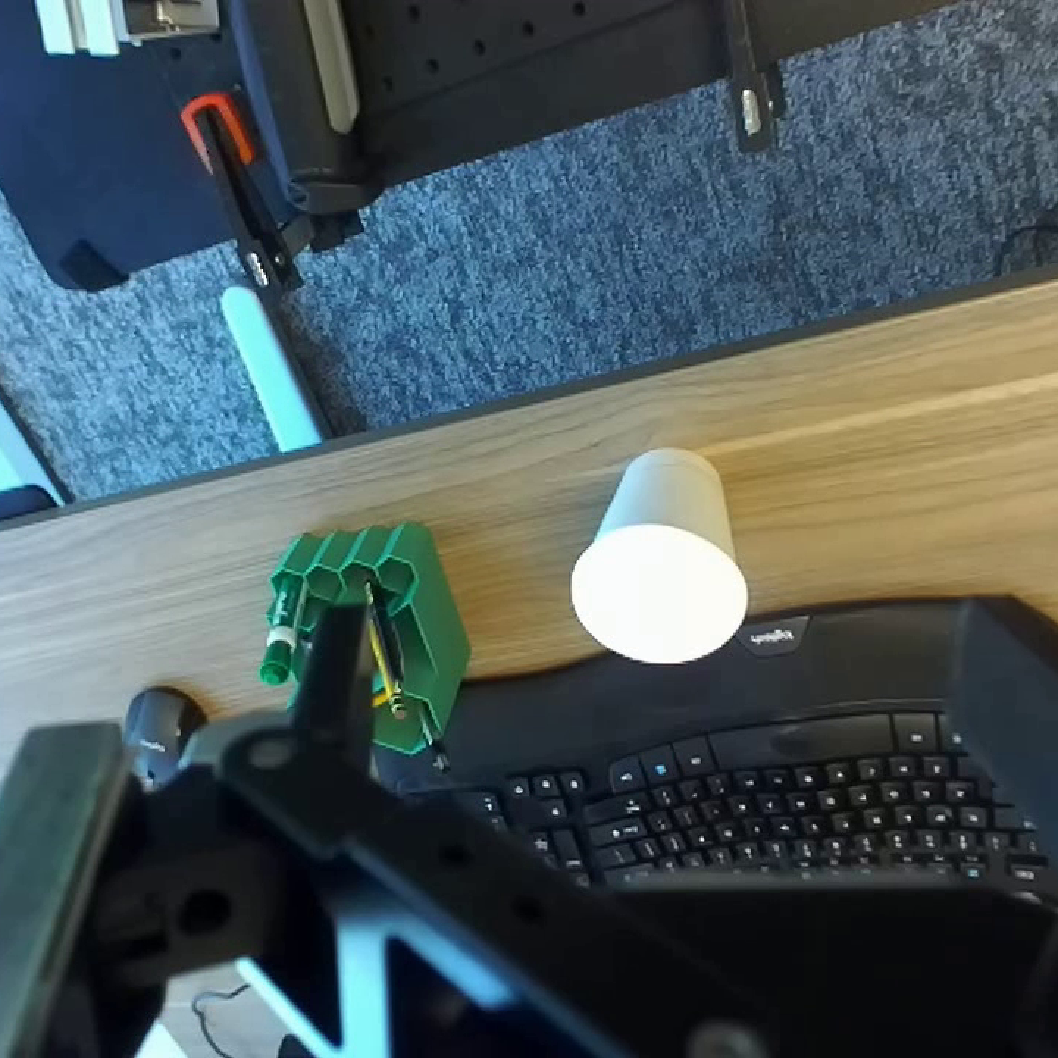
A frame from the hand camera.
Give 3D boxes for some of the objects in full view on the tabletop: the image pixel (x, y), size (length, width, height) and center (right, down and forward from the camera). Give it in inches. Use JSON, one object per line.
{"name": "white paper cup", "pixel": [660, 579], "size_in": [3.4, 3.1, 4.3], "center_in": [3.0, 0.1, 23.7]}

